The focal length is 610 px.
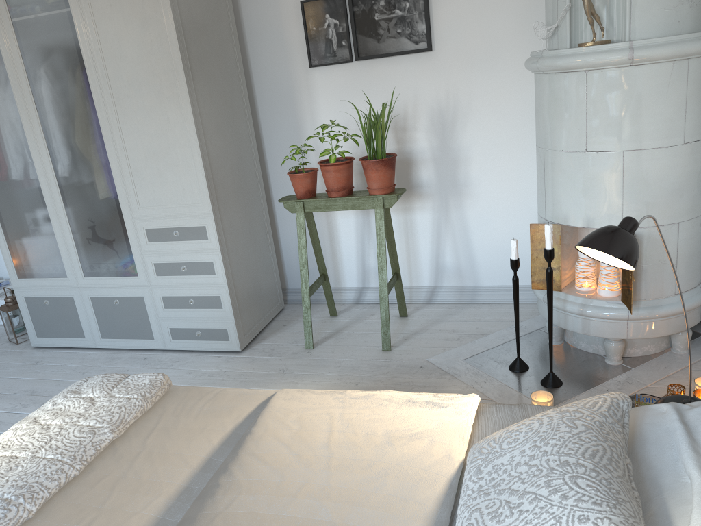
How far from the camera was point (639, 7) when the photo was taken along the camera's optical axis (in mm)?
2224

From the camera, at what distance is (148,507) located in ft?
4.29

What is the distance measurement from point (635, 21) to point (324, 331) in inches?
82.5

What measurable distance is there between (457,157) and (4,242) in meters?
2.62

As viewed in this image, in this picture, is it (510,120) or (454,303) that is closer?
(510,120)

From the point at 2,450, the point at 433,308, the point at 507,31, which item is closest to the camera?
the point at 2,450

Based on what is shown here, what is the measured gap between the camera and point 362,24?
320 centimetres

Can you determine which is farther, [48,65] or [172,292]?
[48,65]

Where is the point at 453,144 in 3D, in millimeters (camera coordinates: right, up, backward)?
(560, 706, -3299)

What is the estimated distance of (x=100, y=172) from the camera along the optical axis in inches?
197

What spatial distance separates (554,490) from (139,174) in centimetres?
267

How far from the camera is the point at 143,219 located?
316cm

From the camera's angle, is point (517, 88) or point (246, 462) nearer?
point (246, 462)

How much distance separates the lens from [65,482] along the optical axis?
1395 mm

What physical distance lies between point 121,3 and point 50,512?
2318 mm

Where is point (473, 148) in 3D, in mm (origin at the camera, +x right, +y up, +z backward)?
(664, 676, -3278)

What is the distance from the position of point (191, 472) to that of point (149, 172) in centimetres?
200

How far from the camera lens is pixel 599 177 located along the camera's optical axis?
95.6 inches

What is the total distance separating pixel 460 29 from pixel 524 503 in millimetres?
2680

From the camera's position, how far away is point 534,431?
1.13m

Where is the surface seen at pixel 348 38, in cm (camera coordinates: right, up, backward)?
(-1, 126, -325)

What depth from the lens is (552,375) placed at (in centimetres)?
258

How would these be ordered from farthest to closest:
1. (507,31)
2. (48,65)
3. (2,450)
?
(48,65)
(507,31)
(2,450)
